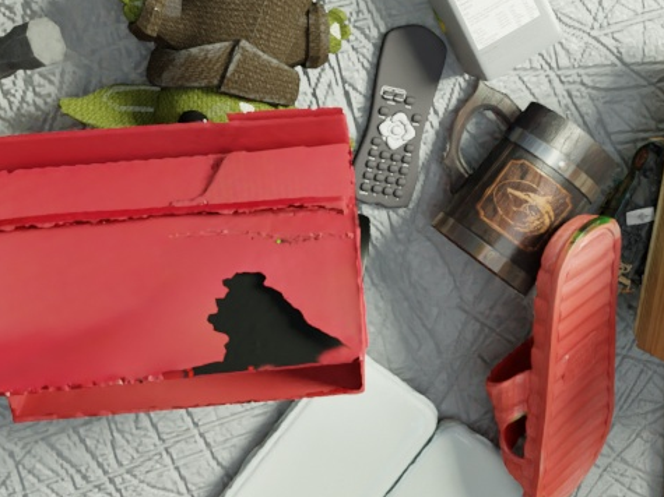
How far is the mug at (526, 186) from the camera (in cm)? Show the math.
Edges: (582, 129), (472, 258)
Physical size across the line of sight ≈ 11.4 cm
Apparent size = sqrt((582 - 472)^2 + (258 - 129)^2) = 170 px
Focal length ≈ 1280 px
Depth = focal length * physical size / apparent size = 1280 * 11.4 / 170 = 85.8 cm
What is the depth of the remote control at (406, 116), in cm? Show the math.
Edges: (419, 24), (377, 206)
Physical size across the line of sight ≈ 12.4 cm
Apparent size = sqrt((419 - 377)^2 + (206 - 24)^2) = 187 px
Depth = focal length * physical size / apparent size = 1280 * 12.4 / 187 = 84.9 cm
